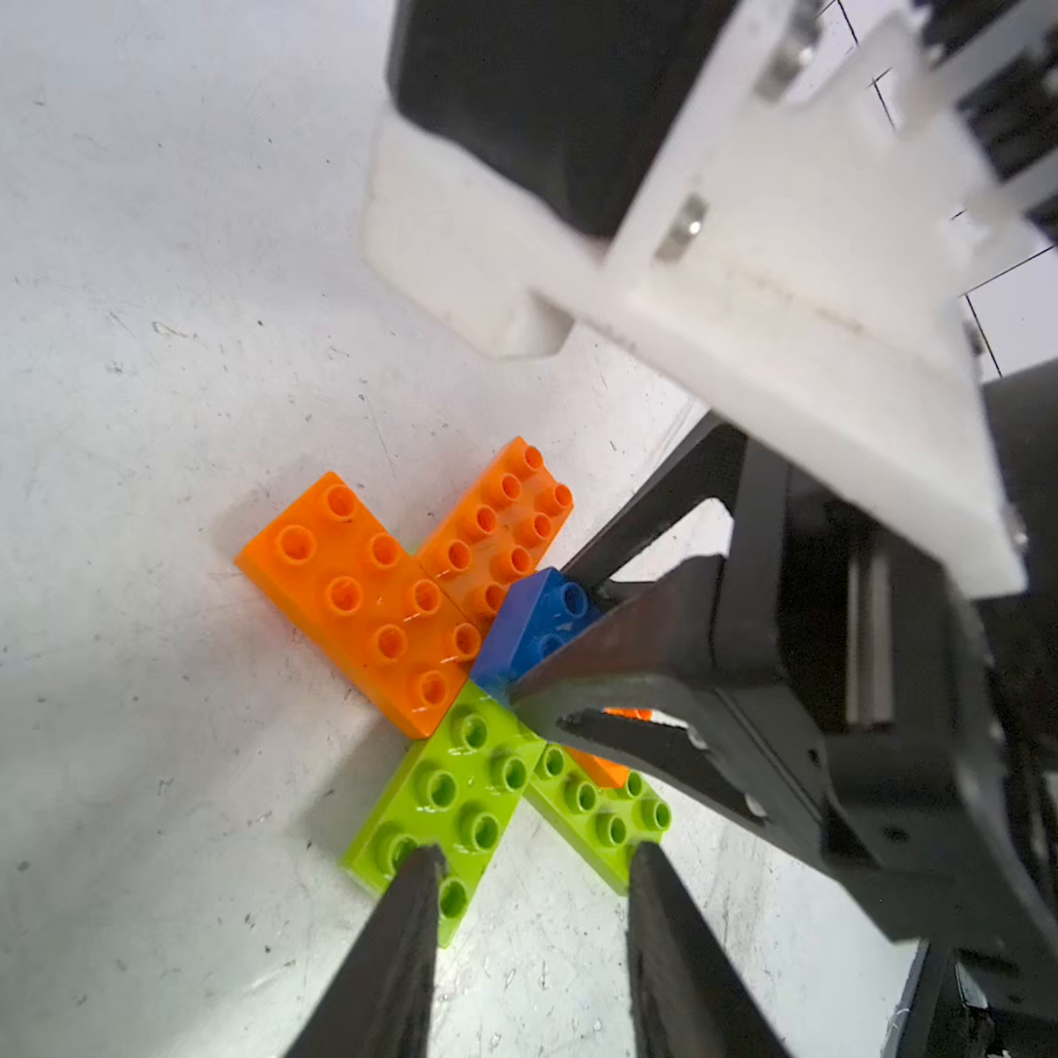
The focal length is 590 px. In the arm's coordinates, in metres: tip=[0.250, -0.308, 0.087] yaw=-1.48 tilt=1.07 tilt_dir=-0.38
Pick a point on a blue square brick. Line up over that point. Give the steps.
Blue square brick: at (542, 615)
Where the gripper would land: (344, 852)
Offset right in the image ≈ 0.034 m
Offset up in the image ≈ 0.050 m
Image right, in the arm's axes = (cos(yaw), sin(yaw)) = (cos(-1.48), sin(-1.48)) = (0.091, -0.996)
Image up, in the arm's axes = (-sin(yaw), cos(yaw)) = (0.996, 0.091)
Move = offset right × image right + offset up × image up = 0.034 × (0.091, -0.996) + 0.050 × (0.996, 0.091) = (0.053, -0.029) m
New position = tip + move = (0.250, -0.308) + (0.053, -0.029) = (0.303, -0.337) m
Distance to move = √(0.053² + (-0.029)²) = 0.060 m
Lined up already (within 0.02 m)? 0.060 ≥ 0.02, so no
